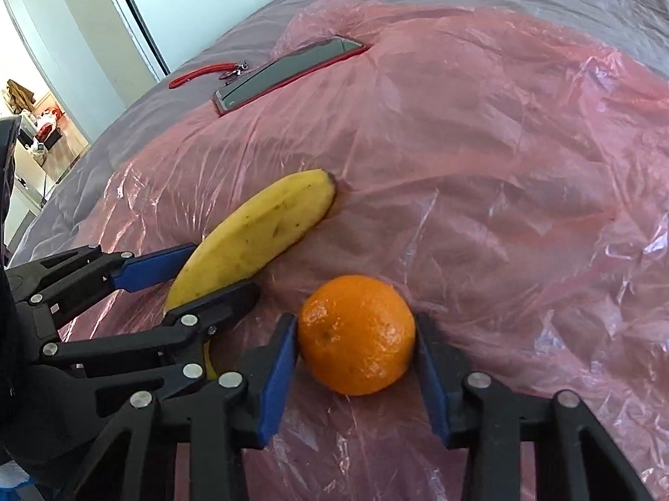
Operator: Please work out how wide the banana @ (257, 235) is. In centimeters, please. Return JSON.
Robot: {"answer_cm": 3.0}
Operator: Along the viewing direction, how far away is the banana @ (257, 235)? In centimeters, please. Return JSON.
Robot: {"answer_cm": 13.9}
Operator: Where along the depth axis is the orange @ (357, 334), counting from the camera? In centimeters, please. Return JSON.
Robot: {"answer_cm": 9.5}
